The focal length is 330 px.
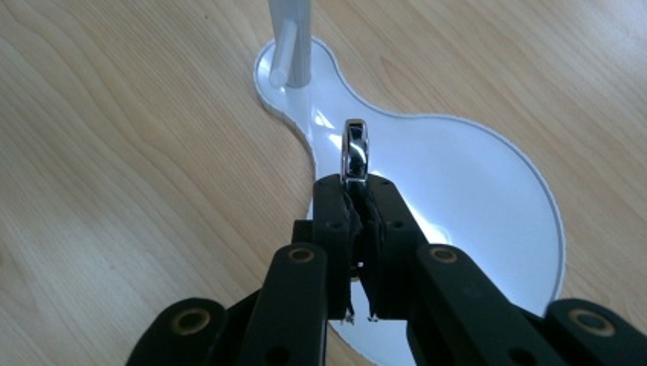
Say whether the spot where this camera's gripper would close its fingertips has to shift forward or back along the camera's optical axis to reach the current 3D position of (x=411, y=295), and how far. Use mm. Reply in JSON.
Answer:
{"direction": "back", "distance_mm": 35}

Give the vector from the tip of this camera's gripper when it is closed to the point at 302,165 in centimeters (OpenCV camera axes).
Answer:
(-2.3, -1.9, 11.9)

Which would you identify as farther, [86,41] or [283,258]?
[86,41]

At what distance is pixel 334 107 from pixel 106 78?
167mm

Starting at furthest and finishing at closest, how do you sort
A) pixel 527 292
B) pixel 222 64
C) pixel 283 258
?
pixel 222 64 → pixel 527 292 → pixel 283 258

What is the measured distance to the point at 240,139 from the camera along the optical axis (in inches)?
9.18

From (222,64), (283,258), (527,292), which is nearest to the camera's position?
(283,258)

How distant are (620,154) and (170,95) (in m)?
0.33

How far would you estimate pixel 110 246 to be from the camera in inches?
8.75

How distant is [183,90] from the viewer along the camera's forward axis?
23.7 cm

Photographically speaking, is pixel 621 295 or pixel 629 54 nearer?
pixel 621 295

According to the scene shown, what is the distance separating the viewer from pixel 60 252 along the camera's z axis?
221mm

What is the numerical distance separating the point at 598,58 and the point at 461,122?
0.13m

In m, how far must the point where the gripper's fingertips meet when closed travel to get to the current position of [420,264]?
0.05

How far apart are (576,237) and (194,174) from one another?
269 mm

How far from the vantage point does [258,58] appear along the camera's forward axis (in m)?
0.23

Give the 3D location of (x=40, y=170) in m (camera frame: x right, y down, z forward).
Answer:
(-0.196, -0.009, 0.228)

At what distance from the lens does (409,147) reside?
0.22 m

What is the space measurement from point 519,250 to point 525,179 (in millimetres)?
48

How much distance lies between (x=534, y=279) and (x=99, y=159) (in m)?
0.30

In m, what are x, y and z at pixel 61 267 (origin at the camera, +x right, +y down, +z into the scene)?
(-0.175, 0.057, 0.220)

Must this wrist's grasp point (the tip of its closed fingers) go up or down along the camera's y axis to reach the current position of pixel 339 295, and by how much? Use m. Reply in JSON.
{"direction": "down", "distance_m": 0.020}

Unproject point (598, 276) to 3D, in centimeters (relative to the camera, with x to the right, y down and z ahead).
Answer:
(19.0, 6.5, 22.6)

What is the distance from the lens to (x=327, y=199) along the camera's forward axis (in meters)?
0.10

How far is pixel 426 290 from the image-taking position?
65mm

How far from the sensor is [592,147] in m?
0.24
